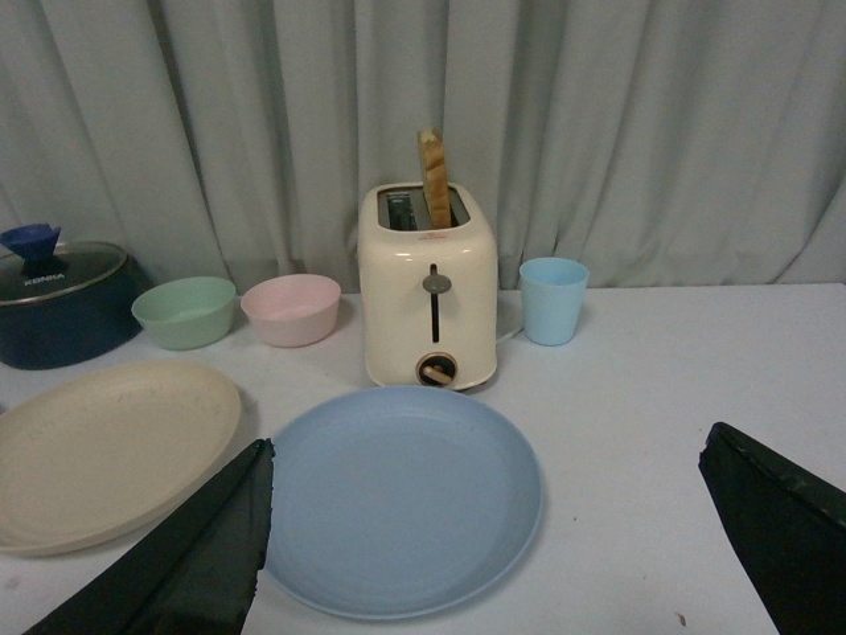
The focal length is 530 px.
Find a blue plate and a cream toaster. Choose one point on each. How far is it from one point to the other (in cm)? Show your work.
Blue plate: pixel (410, 488), depth ≈ 42.0 cm
Cream toaster: pixel (430, 283), depth ≈ 44.6 cm
Gap across the image ≈ 16.6 cm
Depth gap = 44.6 - 42.0 = 2.6 cm
Straight-line distance = √(gap across the image² + depth gap²) = √(16.6² + 2.6²) = 16.8 cm
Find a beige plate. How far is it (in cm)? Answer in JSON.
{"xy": [107, 450], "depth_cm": 46.5}
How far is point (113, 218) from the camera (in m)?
0.66
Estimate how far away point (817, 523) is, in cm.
7.4
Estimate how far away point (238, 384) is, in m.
0.56
